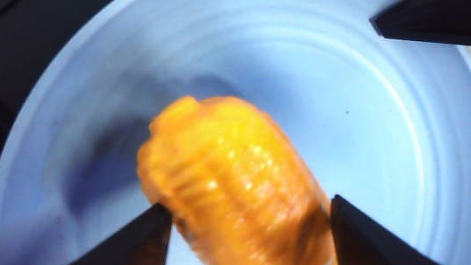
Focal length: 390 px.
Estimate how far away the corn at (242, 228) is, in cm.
12.1
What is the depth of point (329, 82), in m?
0.19
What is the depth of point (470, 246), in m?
0.18
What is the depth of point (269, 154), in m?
0.12
